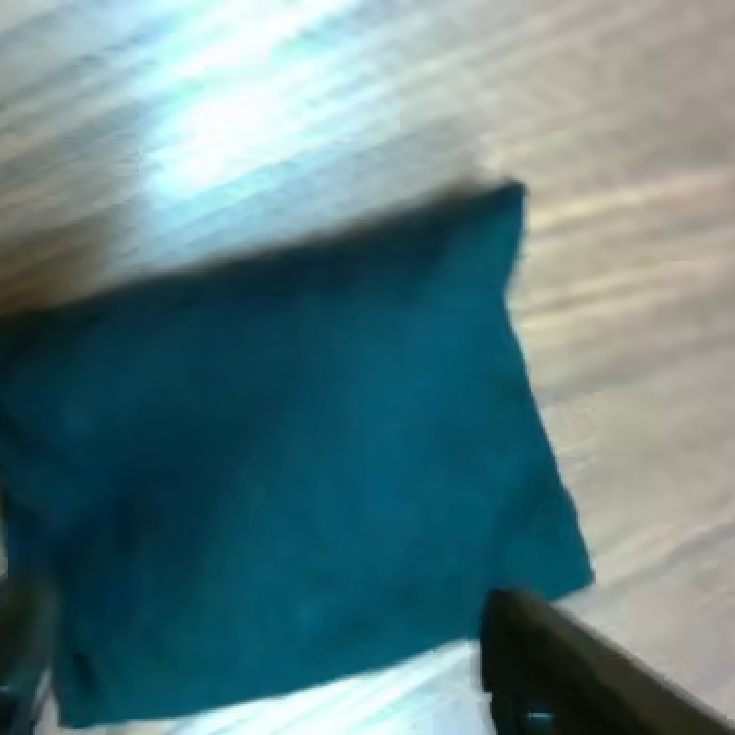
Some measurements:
Q1. What's the forward offset of the fabric @ (276, 472) from the fingertips along the tool axis?
A1. 5.1 inches.

Q2. Measure the sideways offset of the fabric @ (276, 472) from the jaws.
A2. Right: 0.1 inches.

